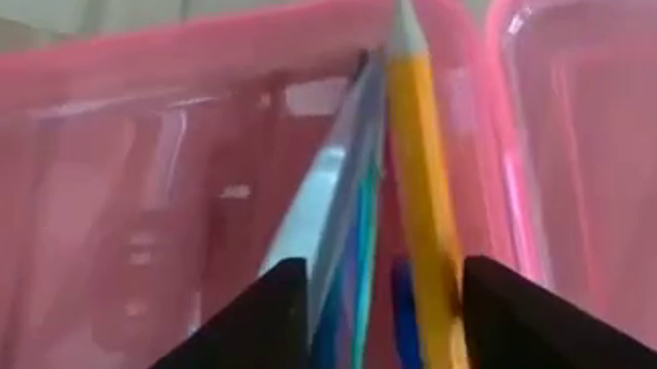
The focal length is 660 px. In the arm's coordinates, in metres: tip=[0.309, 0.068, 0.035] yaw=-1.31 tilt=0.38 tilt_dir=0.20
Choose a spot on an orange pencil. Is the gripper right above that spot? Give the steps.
Orange pencil: at (424, 232)
Spot straight below the gripper: (394, 282)
Error right in the image ≈ 0.004 m
Error up in the image ≈ 0.008 m
Image right, in the arm's axes = (cos(yaw), sin(yaw)) = (cos(-1.31), sin(-1.31)) = (0.258, -0.966)
Image up, in the arm's axes = (-sin(yaw), cos(yaw)) = (0.966, 0.258)
Move = error right × image right + error up × image up = 0.004 × (0.258, -0.966) + 0.008 × (0.966, 0.258) = (0.009, -0.002) m
New position = tip + move = (0.309, 0.068) + (0.009, -0.002) = (0.318, 0.066) m
Length of the move = √(0.009² + (-0.002)²) = 0.009 m
Lined up (within 0.02 m)? 0.009 < 0.02, so yes
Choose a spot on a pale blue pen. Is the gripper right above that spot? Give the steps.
Pale blue pen: at (335, 222)
Spot straight below the gripper: (394, 282)
Error right in the image ≈ -0.009 m
Error up in the image ≈ 0.010 m
Image right, in the arm's axes = (cos(yaw), sin(yaw)) = (cos(-1.31), sin(-1.31)) = (0.258, -0.966)
Image up, in the arm's axes = (-sin(yaw), cos(yaw)) = (0.966, 0.258)
Move = error right × image right + error up × image up = -0.009 × (0.258, -0.966) + 0.010 × (0.966, 0.258) = (0.007, 0.011) m
New position = tip + move = (0.309, 0.068) + (0.007, 0.011) = (0.316, 0.079) m
Length of the move = √(0.007² + 0.011²) = 0.013 m
Lined up (within 0.02 m)? 0.013 < 0.02, so yes
